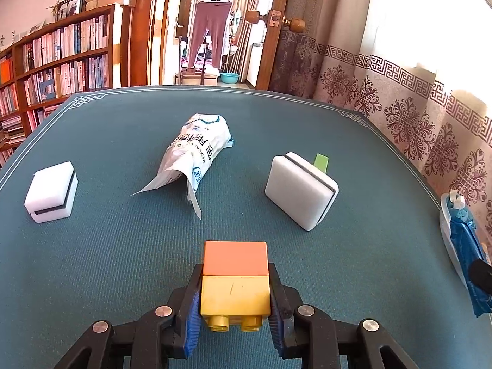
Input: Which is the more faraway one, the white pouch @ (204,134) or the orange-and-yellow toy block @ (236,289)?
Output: The white pouch.
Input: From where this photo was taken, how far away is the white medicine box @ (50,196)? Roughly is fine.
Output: 13 centimetres.
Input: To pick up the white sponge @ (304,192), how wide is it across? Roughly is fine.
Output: 6 centimetres.
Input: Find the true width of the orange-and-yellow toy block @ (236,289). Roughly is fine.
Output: 3 centimetres.
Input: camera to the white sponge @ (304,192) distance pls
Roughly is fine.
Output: 17 centimetres.
